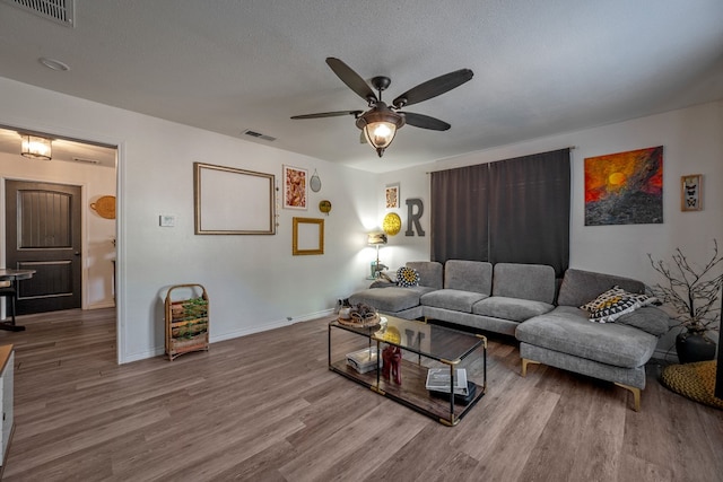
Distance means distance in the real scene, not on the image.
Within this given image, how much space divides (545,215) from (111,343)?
5296mm

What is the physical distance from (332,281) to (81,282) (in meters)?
4.21

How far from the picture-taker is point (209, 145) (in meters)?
3.43

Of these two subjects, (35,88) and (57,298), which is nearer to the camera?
(35,88)

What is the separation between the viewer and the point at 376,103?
2.03 m

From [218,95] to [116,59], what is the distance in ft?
2.23

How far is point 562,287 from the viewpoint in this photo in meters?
3.34

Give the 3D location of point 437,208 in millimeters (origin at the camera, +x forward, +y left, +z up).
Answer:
(4621, -1188, 511)

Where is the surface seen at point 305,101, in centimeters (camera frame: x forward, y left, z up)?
(263, 50, 124)

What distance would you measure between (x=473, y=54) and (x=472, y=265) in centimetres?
277

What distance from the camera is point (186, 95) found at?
99.9 inches

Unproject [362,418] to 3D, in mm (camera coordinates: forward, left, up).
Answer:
(1991, -4, -1191)

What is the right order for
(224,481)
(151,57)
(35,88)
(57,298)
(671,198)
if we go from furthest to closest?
1. (57,298)
2. (671,198)
3. (35,88)
4. (151,57)
5. (224,481)

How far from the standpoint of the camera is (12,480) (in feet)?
4.83

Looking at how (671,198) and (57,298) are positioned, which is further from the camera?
(57,298)

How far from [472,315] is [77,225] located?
6.33m

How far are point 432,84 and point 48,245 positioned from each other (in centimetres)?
624

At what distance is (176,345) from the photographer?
2939mm

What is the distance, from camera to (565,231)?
3.47 metres

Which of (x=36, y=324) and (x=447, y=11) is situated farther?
(x=36, y=324)

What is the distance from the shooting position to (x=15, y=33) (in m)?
1.76

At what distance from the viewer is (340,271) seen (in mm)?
4863

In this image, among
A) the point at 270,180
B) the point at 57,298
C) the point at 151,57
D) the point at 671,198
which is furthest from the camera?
the point at 57,298
